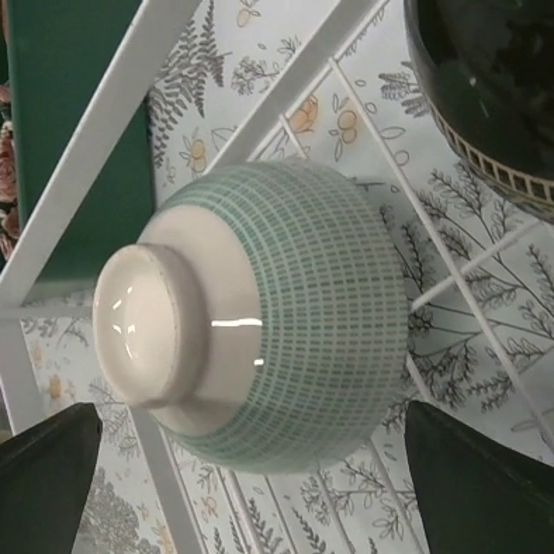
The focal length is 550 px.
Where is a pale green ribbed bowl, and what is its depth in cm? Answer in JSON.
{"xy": [326, 263], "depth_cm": 13.6}
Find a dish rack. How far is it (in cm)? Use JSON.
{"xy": [160, 20], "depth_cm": 14.4}
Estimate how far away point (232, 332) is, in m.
0.140
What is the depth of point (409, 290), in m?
0.211
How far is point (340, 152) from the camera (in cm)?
22.9
